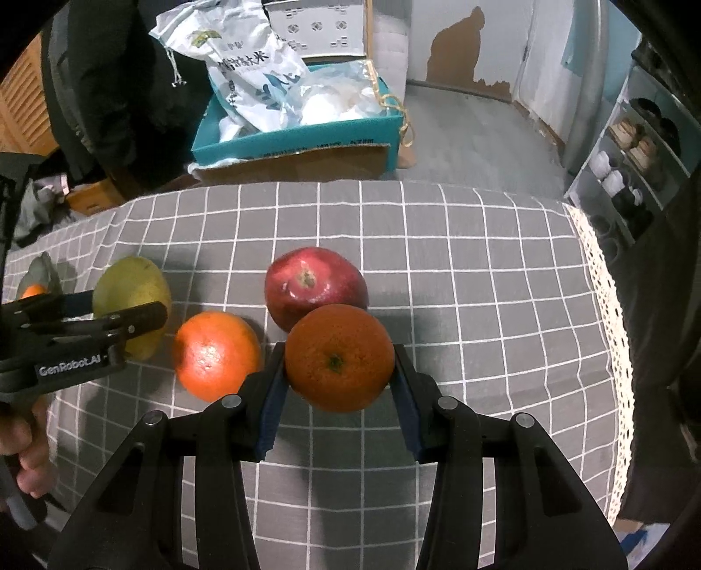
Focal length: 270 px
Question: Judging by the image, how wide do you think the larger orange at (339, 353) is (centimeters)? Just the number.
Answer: 4.1

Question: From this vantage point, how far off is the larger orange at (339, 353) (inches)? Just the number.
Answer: 3.5

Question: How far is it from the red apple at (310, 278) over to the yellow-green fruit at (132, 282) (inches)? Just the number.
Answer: 5.1

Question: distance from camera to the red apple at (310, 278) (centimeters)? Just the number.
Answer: 16.8

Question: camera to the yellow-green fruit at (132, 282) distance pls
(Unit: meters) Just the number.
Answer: 0.151

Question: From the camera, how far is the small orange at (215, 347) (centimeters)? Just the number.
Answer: 15.5

